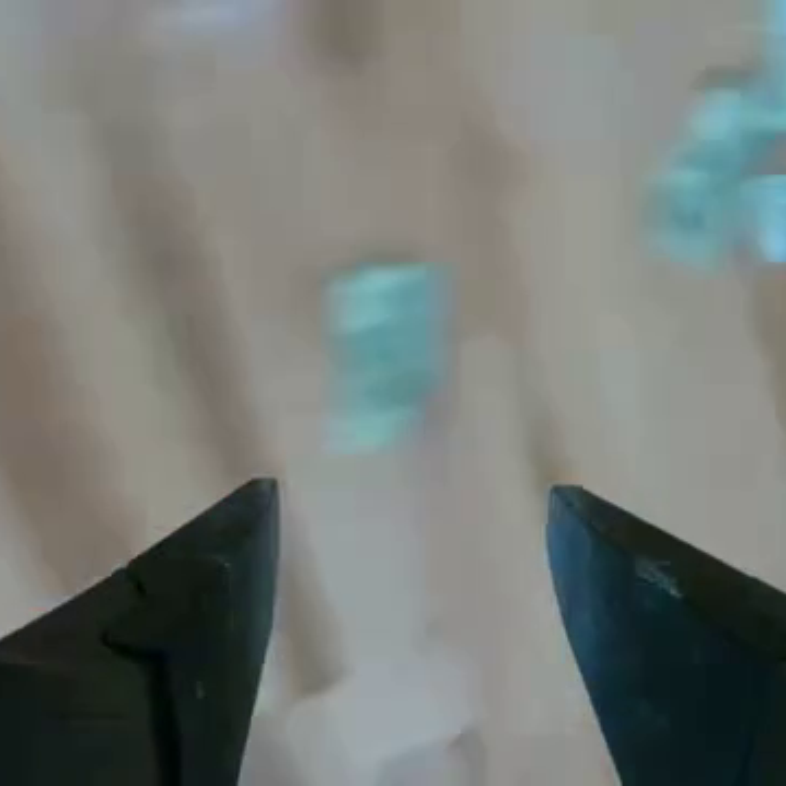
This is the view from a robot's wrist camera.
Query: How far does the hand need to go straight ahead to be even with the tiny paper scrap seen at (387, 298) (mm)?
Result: 138 millimeters.
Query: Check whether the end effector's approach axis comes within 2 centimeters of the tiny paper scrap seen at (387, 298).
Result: Yes.
